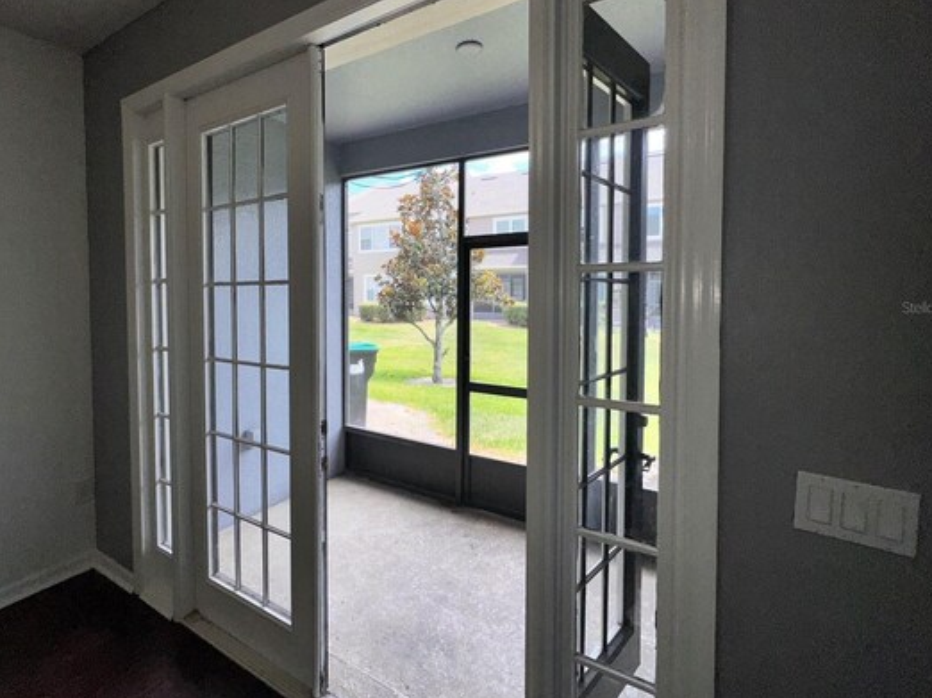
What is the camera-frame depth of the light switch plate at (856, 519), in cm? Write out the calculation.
Opposite edges: (794, 502), (919, 526)
Physical size across the view: about 22.0 cm
Size in pixels = sqrt((919 - 794)^2 + (526 - 502)^2) = 127 px
Focal length: about 500 px
Depth = focal length * physical size / size in pixels = 500 * 22.0 / 127 = 86.6 cm
